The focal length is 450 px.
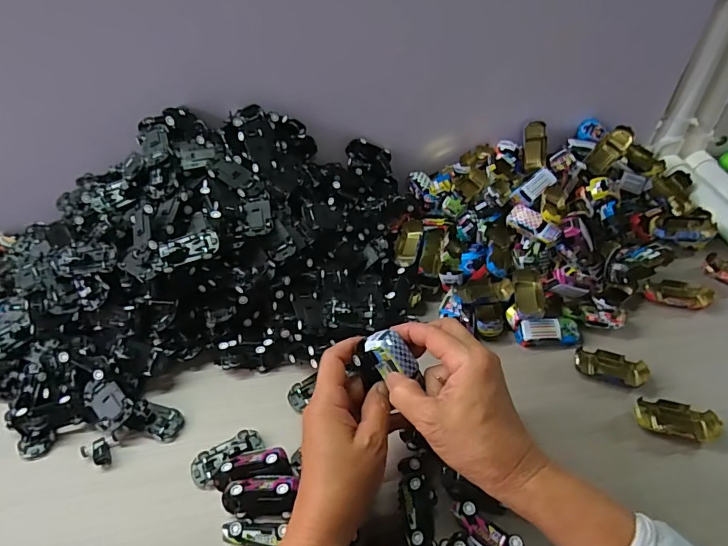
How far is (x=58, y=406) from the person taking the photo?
420 millimetres

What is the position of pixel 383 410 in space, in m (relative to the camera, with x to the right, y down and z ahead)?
(0.015, 0.102, 0.336)

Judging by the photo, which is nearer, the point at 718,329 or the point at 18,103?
the point at 718,329

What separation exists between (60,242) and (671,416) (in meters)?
0.653

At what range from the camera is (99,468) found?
40.3 centimetres

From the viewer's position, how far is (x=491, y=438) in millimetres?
287

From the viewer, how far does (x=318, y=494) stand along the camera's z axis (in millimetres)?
297

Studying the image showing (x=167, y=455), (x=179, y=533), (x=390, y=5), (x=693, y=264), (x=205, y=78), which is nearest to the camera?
(x=179, y=533)

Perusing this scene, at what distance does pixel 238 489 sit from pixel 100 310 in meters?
0.228

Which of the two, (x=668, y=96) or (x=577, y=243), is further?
(x=668, y=96)

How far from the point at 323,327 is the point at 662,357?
1.105 feet

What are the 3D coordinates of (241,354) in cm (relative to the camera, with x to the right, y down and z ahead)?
(-12.3, 8.2, 45.7)

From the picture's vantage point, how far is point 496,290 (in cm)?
49.2

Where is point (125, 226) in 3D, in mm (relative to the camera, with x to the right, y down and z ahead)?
(-243, -48, 461)

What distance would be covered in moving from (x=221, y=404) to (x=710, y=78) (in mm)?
674

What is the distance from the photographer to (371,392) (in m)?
0.353

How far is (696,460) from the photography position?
383 mm

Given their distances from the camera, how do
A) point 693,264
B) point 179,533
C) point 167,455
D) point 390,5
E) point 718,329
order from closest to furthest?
point 179,533 → point 167,455 → point 718,329 → point 693,264 → point 390,5

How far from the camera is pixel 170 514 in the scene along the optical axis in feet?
1.209

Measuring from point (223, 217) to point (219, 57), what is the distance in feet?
2.432

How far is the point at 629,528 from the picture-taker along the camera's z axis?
0.269m

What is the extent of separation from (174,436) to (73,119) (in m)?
0.997
